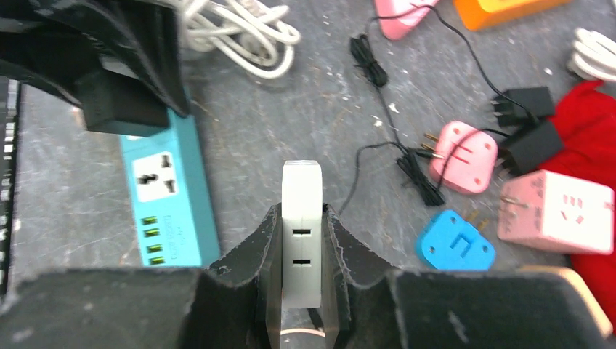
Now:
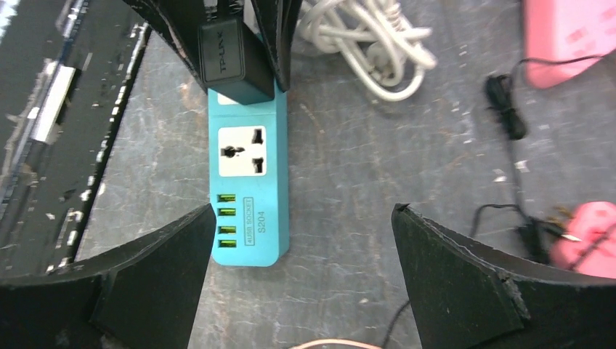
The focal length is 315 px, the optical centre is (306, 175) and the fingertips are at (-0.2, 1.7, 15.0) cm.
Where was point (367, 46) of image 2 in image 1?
[238, 36]
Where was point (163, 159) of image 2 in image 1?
[73, 182]
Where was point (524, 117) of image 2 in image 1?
[384, 67]
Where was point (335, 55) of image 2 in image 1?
[213, 51]
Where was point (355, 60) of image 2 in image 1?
[232, 51]
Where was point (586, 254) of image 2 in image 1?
[446, 165]
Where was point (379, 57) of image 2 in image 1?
[252, 43]
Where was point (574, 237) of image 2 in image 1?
[438, 155]
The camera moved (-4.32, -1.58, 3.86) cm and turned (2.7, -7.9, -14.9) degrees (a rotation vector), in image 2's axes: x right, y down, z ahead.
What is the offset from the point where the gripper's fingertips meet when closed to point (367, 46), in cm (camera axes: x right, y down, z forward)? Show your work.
Same point in image 1: (238, 36)
Lens distortion: small
Corrected for the turn = (238, 36) rotated by (-2.7, 7.9, 14.9) degrees = (317, 48)
Shift in x = 317 − 367 = -50 px
Pixels from centre = 317 − 306 = 11 px
Depth = (focal length × move right − pixels from centre × move ahead) / shift = (315 × (-4.32) − 11 × 3.86) / (-50) = (-1360.8 − 42.46) / (-50) = -1403.26 / (-50) = 28.1 cm
Right of the camera = (x − centre x) × depth / focal length = (367 − 306) × 28.1 / 315 = 5.4 cm
Down from the camera = (y − centre y) × depth / focal length = (46 − 175) × 28.1 / 315 = -11.5 cm
Offset = (right, down, depth) − fingertips = (5.4, -11.5, 28.1) − (-0.2, 1.7, 15.0) = (5.6, -13.2, 13.1) cm
Between the fingers? no
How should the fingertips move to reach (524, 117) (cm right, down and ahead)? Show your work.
Same point in image 1: (384, 67)
Lens distortion: small
Corrected for the turn = (384, 67) rotated by (-2.7, 7.9, 14.9) degrees = (455, 108)
Shift in x = 455 − 524 = -69 px
Pixels from centre = 455 − 306 = 149 px
Depth = (focal length × move right − pixels from centre × move ahead) / shift = (315 × (-4.32) − 149 × 3.86) / (-69) = (-1360.8 − 575.14) / (-69) = -1935.94 / (-69) = 28.1 cm
Right of the camera ≈ 19.7 cm
Down from the camera ≈ -5.2 cm
Offset = (right, down, depth) − fingertips = (19.7, -5.2, 28.1) − (-0.2, 1.7, 15.0) = (19.9, -6.9, 13.1) cm
Between the fingers? no
